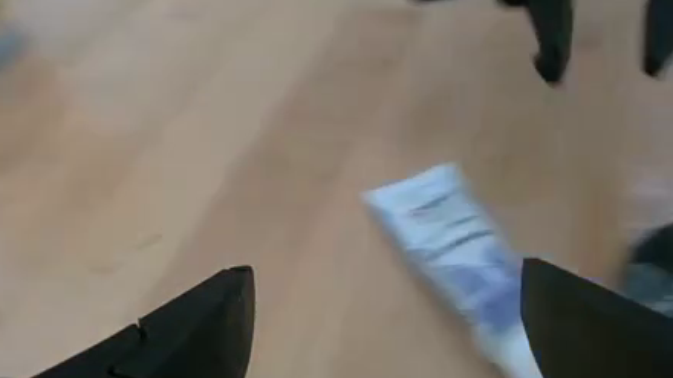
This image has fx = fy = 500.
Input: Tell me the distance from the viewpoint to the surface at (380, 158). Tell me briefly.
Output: From the lens, the surface at (380, 158) is about 8.9 inches away.
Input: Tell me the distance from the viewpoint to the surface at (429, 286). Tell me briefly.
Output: From the lens, the surface at (429, 286) is about 7.0 inches away.
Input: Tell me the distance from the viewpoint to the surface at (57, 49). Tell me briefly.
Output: From the lens, the surface at (57, 49) is about 12.8 inches away.
